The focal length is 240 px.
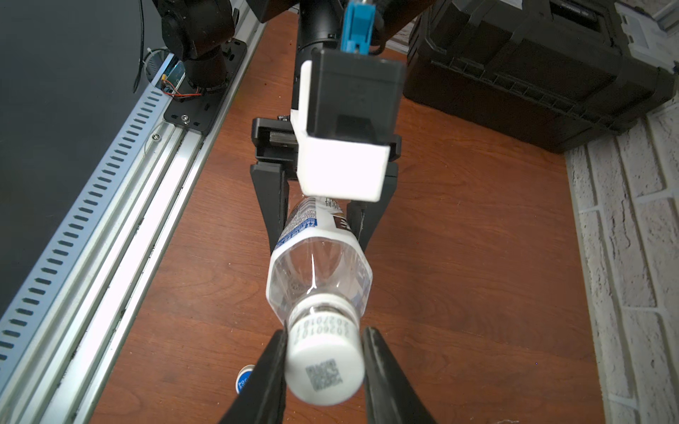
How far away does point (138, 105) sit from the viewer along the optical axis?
14.82 inches

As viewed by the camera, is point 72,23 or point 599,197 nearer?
point 72,23

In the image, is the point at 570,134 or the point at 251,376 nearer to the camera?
the point at 251,376

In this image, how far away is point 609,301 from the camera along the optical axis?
16.54 inches

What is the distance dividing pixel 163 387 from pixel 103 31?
20.70 inches

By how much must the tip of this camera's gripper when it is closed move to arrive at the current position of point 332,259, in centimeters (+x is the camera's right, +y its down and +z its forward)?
(0.2, -2.9, 1.3)

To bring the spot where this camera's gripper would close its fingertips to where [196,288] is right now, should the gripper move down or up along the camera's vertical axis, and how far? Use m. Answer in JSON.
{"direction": "down", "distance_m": 0.050}

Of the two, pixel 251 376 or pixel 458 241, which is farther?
pixel 458 241

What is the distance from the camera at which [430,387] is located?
1.112ft

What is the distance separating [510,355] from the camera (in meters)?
0.38

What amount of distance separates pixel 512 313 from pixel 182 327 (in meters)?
0.51

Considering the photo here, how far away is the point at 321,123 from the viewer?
0.290 feet

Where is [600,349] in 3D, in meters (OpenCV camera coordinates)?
(0.472, 0.228, 0.411)

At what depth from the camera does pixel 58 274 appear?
29.7 cm

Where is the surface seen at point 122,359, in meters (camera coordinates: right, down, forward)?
(-0.246, 0.170, 0.286)

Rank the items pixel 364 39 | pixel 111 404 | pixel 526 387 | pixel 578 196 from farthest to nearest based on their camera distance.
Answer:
pixel 578 196 > pixel 526 387 > pixel 111 404 > pixel 364 39

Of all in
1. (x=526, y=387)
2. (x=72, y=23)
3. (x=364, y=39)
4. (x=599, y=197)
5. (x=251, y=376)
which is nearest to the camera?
(x=251, y=376)

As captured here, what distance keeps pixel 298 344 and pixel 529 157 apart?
63.6cm

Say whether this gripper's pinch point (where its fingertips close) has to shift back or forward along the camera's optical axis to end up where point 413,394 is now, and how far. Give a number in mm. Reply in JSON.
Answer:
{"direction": "back", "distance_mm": 32}

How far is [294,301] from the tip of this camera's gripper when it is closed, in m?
0.02

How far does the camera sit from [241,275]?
33.5 centimetres

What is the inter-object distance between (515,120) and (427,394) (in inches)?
19.33

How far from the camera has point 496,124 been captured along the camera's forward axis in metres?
0.49

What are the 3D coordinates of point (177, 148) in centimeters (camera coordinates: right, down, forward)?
(-23.8, -8.9, 37.8)

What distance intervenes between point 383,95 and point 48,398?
0.45 metres

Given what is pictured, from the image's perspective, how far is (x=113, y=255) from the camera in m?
0.32

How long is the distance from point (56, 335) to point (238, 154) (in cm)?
30.2
